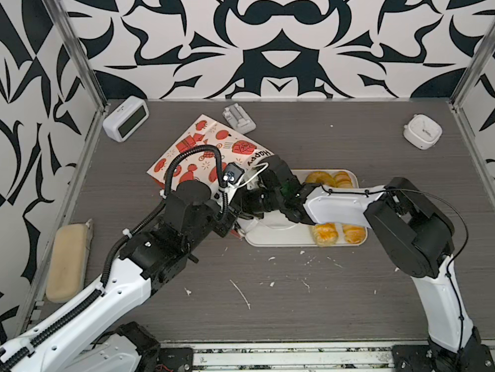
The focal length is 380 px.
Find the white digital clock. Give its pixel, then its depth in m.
(122, 123), 1.079 m
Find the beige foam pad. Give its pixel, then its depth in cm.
(68, 264), 84.6 cm
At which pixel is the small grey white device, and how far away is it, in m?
(235, 115), 1.169 m
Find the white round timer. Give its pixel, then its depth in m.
(424, 132), 1.109 m
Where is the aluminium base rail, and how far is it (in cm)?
(352, 367), 76.3 cm
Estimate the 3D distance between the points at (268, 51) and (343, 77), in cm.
26.3
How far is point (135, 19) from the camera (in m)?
1.050
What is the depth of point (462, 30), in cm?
107.9
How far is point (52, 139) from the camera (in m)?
1.004
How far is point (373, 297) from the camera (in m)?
0.844
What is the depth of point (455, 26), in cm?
107.7
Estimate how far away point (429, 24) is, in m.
1.067
